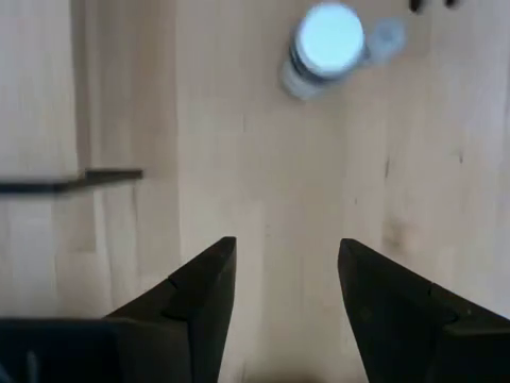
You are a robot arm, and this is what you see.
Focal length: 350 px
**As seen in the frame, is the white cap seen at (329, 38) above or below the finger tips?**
Above.

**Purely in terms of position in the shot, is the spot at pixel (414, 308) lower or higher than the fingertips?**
Lower.

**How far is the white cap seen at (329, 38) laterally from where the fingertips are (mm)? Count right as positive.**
45

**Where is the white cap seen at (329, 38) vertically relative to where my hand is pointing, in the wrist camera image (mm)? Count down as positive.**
-79

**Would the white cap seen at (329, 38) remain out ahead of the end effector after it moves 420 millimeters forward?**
No.

